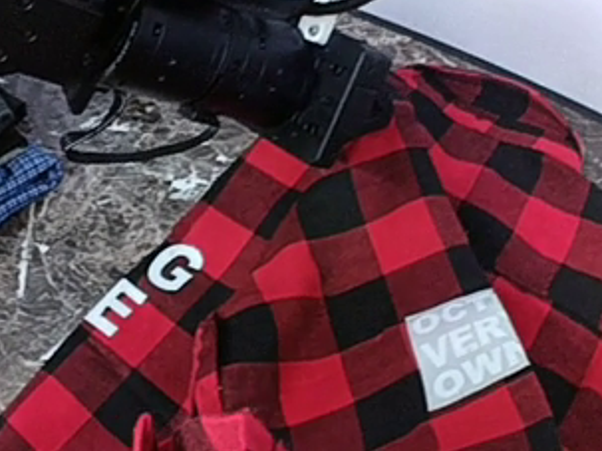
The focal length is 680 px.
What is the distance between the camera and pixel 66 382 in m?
0.375

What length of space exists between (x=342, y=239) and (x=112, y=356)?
0.156 meters

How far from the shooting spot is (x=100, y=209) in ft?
1.561

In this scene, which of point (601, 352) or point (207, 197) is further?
point (207, 197)

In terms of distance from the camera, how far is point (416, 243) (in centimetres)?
39.3

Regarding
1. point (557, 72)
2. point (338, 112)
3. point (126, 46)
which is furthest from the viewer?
point (557, 72)

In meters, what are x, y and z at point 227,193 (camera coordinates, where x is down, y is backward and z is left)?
(-0.021, -0.451, 0.049)

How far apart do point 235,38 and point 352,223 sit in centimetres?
16.0

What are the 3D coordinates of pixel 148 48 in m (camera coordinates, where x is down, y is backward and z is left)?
(-0.071, -0.263, 0.061)

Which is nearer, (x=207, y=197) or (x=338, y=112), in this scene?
(x=338, y=112)

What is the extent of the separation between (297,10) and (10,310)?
0.275m

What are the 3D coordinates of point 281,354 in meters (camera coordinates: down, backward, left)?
(0.072, -0.376, 0.011)

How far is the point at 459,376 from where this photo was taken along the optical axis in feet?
1.126

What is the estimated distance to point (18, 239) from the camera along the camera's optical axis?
0.462 metres

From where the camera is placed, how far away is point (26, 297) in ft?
1.411

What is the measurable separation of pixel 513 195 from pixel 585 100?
16.3 cm

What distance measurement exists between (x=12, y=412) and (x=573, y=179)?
1.290ft

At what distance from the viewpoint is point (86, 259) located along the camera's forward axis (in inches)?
17.64

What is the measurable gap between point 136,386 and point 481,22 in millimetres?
414

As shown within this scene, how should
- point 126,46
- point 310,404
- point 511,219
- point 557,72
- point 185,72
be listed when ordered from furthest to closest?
point 557,72 → point 511,219 → point 310,404 → point 185,72 → point 126,46

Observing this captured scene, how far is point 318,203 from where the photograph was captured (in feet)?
1.407

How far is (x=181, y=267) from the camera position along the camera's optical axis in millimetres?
426

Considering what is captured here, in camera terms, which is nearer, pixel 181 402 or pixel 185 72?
pixel 185 72
